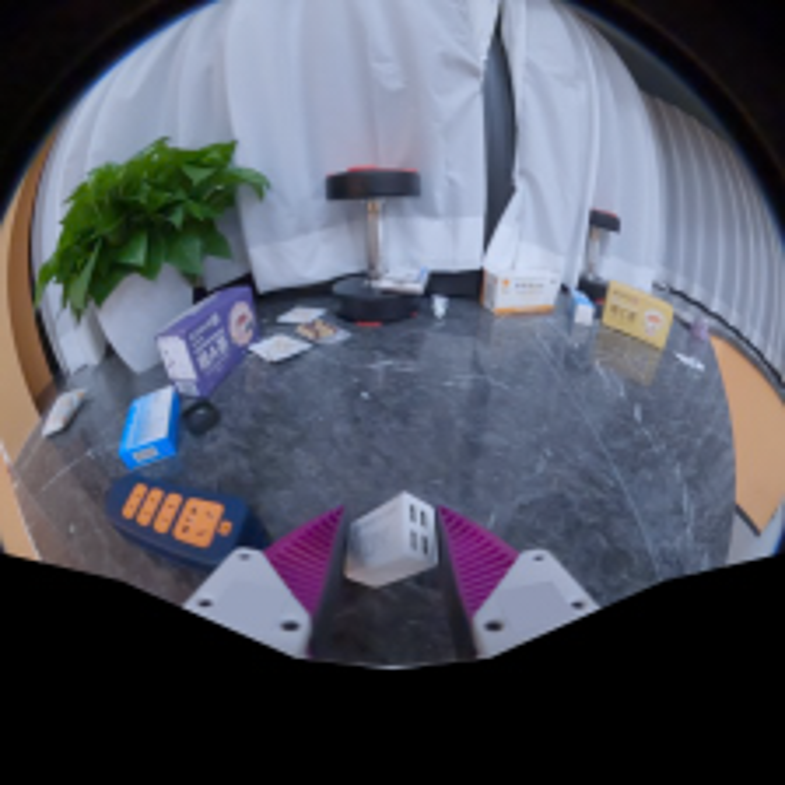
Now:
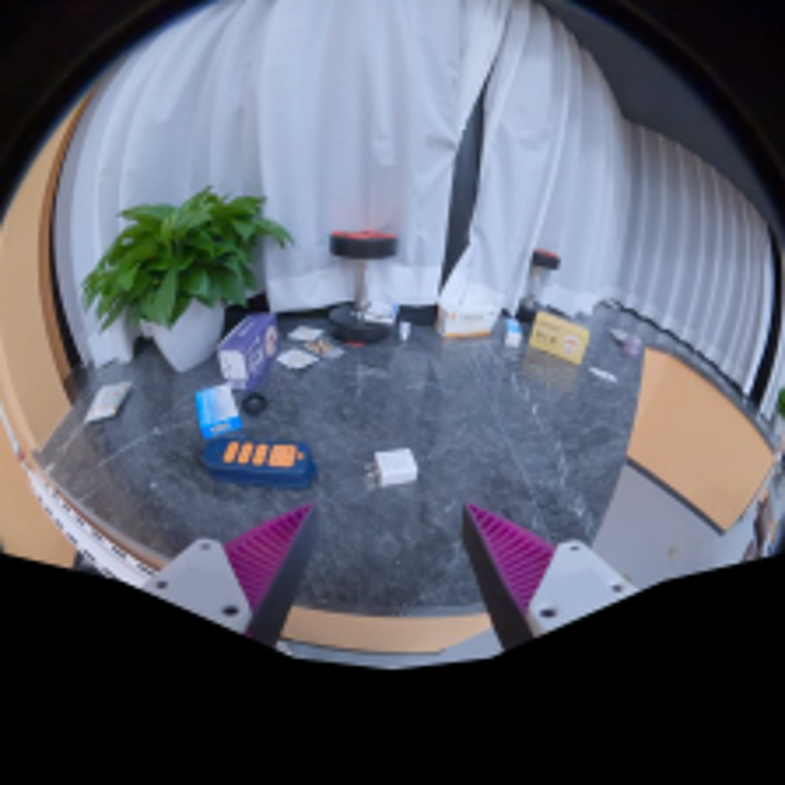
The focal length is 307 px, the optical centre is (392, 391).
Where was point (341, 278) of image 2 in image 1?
[349, 240]
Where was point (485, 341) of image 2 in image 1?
[548, 318]
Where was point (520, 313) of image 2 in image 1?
[582, 286]
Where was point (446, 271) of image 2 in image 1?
[491, 225]
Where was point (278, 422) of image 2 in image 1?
[227, 448]
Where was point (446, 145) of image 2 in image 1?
[468, 69]
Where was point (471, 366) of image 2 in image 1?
[539, 350]
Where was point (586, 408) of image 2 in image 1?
[690, 408]
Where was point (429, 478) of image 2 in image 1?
hidden
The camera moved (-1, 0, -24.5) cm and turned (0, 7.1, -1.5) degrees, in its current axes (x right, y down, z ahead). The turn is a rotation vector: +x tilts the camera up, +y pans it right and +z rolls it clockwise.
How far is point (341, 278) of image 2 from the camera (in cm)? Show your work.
In image 1: (349, 240)
Lens distortion: too large to triangulate
Depth by eye ≈ 79.7 cm
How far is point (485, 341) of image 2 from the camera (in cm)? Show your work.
In image 1: (548, 318)
Lens distortion: too large to triangulate
Depth by eye ≈ 83.7 cm
